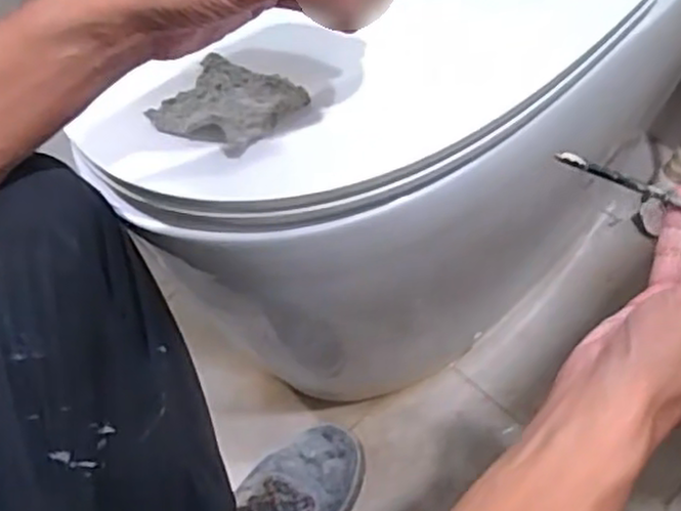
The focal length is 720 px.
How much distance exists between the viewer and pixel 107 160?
481 millimetres

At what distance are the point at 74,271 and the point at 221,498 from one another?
0.255 metres

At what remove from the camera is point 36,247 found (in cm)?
40.3

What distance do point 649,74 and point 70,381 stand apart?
520 millimetres

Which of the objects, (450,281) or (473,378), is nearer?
(450,281)

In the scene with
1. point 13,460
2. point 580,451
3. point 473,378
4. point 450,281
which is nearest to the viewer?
point 580,451

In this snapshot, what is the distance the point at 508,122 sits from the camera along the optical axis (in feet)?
1.579

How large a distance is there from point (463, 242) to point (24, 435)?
33.0cm

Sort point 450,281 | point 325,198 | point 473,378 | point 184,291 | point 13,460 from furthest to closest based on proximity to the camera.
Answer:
1. point 473,378
2. point 184,291
3. point 450,281
4. point 325,198
5. point 13,460

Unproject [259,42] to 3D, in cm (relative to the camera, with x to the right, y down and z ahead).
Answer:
(-5.8, -15.5, 53.5)

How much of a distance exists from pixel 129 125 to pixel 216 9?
15.2cm

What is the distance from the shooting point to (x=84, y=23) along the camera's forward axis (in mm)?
368

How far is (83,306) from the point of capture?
1.413 feet

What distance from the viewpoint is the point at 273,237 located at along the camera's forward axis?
483 millimetres

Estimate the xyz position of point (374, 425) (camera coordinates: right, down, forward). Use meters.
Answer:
(0.039, 0.195, 0.826)

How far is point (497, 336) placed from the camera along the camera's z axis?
2.826 ft

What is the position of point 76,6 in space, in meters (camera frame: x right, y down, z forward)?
(-0.129, -0.122, 0.365)

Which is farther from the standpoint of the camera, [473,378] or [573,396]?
[473,378]

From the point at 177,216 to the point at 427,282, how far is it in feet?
0.731

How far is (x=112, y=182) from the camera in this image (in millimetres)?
485

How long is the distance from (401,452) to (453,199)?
39.6cm

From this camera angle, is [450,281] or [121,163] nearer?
[121,163]

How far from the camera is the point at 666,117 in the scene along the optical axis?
3.022ft
